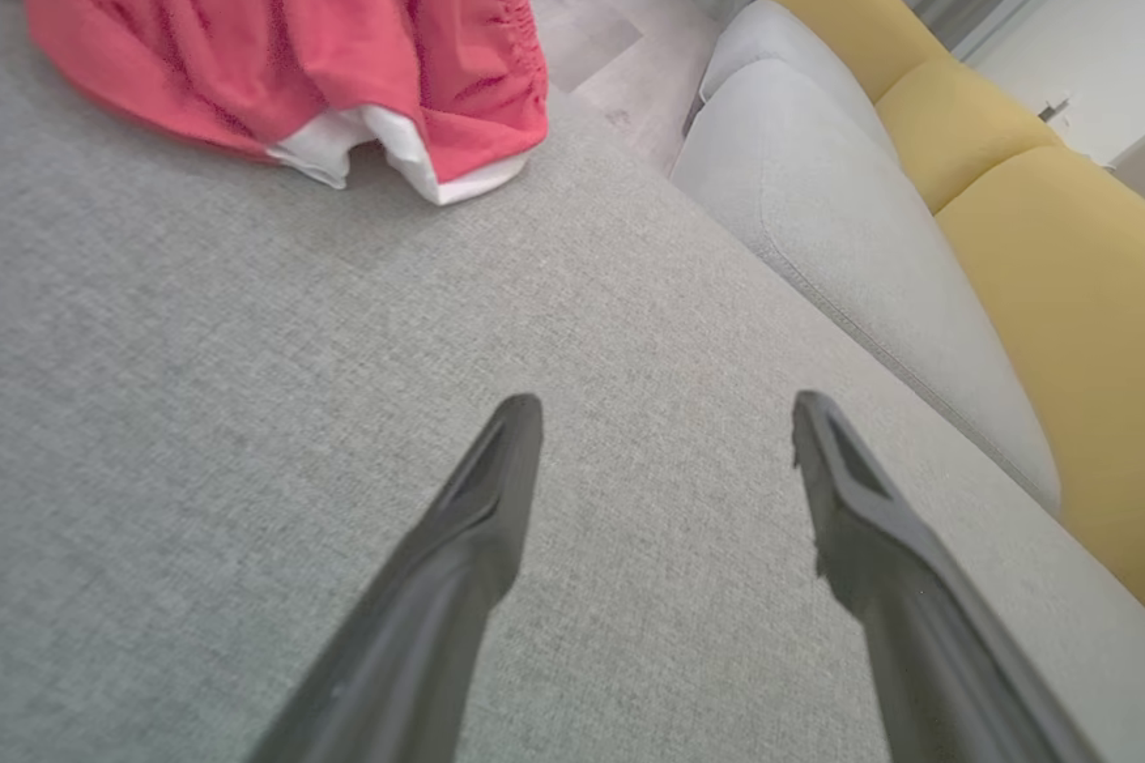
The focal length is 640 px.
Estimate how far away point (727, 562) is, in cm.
21.7
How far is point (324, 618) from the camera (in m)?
0.14
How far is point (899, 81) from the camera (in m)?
2.56
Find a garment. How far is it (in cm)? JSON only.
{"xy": [260, 21], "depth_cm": 17.5}
